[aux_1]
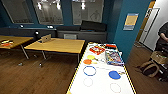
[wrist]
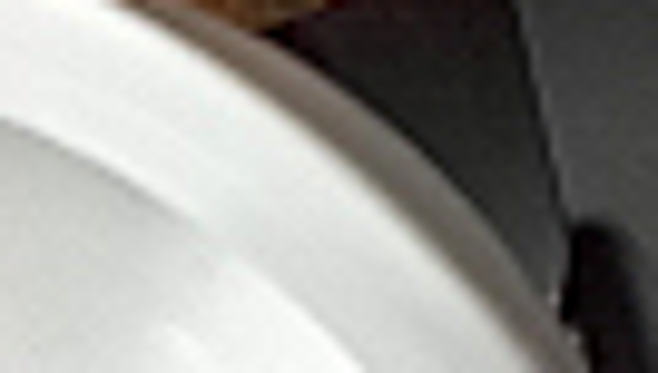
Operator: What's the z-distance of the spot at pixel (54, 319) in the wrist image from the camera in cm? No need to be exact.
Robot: 16 cm
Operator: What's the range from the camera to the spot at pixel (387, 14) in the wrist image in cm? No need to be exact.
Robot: 58 cm
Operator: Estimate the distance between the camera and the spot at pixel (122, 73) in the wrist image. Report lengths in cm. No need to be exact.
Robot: 10 cm
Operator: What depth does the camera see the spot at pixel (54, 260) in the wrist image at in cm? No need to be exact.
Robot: 16 cm
